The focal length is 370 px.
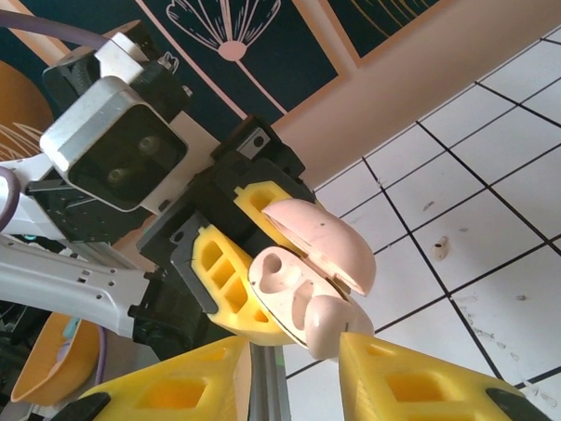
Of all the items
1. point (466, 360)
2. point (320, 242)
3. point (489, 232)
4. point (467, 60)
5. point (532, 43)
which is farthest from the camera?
point (467, 60)

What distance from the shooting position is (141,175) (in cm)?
15.0

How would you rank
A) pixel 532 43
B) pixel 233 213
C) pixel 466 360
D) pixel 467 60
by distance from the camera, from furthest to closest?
1. pixel 467 60
2. pixel 532 43
3. pixel 466 360
4. pixel 233 213

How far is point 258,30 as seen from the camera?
0.564 meters

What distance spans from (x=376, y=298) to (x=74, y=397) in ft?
1.964

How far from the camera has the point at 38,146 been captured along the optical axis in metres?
0.621

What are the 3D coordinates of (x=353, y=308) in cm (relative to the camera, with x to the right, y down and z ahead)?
(2.4, 3.2, 11.8)

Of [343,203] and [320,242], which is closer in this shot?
[320,242]

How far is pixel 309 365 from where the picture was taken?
0.402m

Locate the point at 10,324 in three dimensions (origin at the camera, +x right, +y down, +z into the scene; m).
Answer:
(-1.936, 0.822, 2.621)

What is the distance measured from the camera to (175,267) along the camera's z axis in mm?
170

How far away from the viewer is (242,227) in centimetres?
17.9

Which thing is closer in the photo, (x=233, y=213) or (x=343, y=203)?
(x=233, y=213)

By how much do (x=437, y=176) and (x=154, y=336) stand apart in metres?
0.395

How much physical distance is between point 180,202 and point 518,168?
38.8 centimetres

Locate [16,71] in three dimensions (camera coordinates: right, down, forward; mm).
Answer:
(-399, -211, 560)

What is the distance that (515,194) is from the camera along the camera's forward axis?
0.383 m

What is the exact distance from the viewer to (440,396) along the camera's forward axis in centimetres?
6.6

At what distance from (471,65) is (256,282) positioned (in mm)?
634

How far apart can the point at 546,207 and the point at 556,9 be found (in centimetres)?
42.6

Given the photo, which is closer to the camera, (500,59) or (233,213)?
(233,213)

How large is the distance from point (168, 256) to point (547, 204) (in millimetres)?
362

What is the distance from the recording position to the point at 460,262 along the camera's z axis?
0.371 meters
